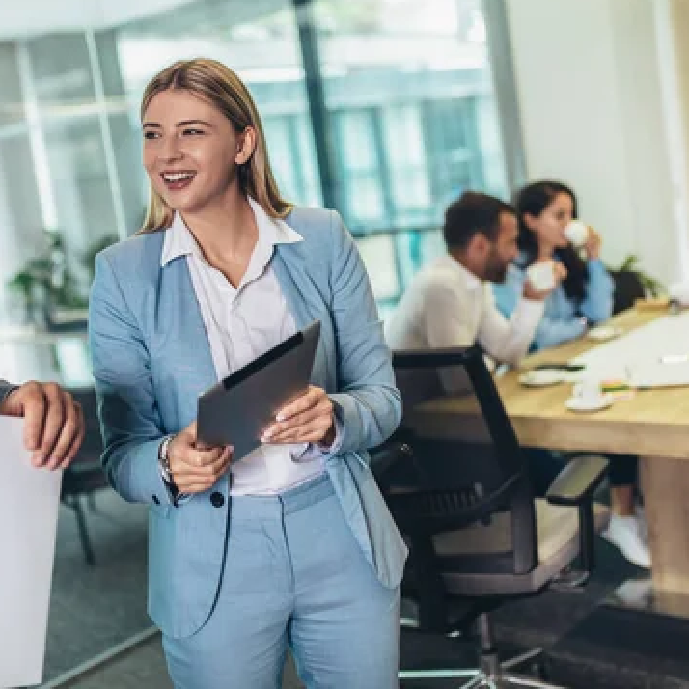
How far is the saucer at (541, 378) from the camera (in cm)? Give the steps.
Endpoints: (518, 379), (569, 376)
Actual size: about 15.0 cm
Size in the image = sqrt((569 - 518)^2 + (379 - 376)^2) = 51 px
Focal length: about 1060 px
Depth = focal length * actual size / size in the image = 1060 * 15.0 / 51 = 311.8 cm
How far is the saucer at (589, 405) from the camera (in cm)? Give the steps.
Endpoints: (565, 406), (613, 403)
Actual size: about 11.9 cm
Size in the image = sqrt((613 - 565)^2 + (406 - 403)^2) = 48 px
Depth = focal length * actual size / size in the image = 1060 * 11.9 / 48 = 262.8 cm
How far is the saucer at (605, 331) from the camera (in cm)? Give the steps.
Endpoints: (586, 337), (618, 328)
Actual size: about 11.8 cm
Size in the image = sqrt((618 - 586)^2 + (337 - 328)^2) = 33 px
Depth = focal length * actual size / size in the image = 1060 * 11.8 / 33 = 379.0 cm
